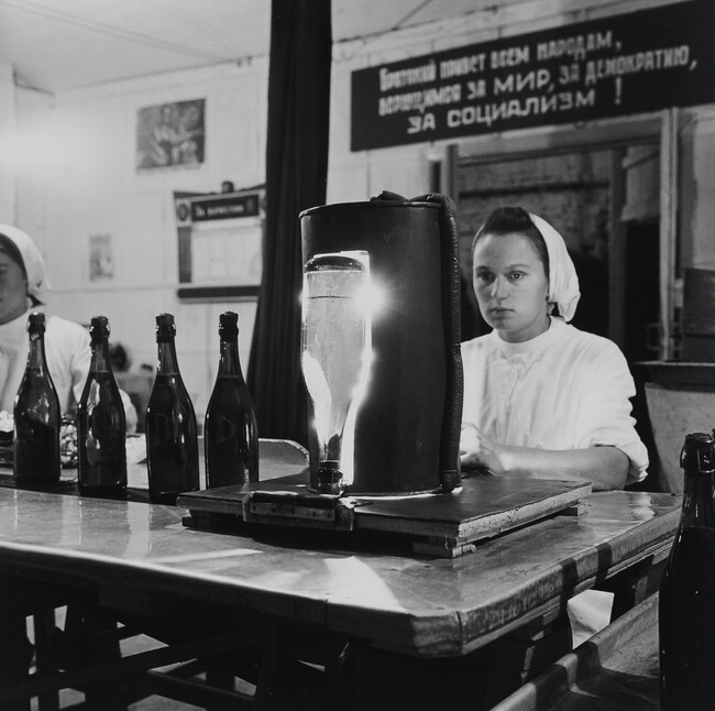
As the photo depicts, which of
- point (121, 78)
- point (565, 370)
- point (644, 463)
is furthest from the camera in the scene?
point (121, 78)

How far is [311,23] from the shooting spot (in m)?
2.84

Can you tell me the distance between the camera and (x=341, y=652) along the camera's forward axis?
1.08m

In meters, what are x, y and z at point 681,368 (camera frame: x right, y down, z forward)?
(1.15, 0.04, 2.92)

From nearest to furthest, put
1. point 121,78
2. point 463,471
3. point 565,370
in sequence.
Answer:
point 463,471 → point 565,370 → point 121,78

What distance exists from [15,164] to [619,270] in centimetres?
381

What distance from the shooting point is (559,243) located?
2135 mm

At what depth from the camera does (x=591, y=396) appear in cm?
198

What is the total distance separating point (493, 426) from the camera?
2.22 metres

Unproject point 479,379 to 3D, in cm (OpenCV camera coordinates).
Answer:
(34, 7, 228)

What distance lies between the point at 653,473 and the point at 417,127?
2.05 m

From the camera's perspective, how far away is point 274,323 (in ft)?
9.34

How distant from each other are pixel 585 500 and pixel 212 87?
164 inches

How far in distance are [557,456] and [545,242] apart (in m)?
0.67

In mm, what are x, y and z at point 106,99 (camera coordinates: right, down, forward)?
(-1600, -1628, 5227)

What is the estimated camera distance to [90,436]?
1.44 m

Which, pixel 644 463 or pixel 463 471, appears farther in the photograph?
pixel 644 463

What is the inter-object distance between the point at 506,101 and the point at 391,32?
30.2 inches

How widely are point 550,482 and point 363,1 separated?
11.2 ft

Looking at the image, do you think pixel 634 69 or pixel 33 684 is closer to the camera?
pixel 33 684

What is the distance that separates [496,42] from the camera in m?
3.92

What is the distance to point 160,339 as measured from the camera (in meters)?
1.29

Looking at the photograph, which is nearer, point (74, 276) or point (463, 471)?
point (463, 471)
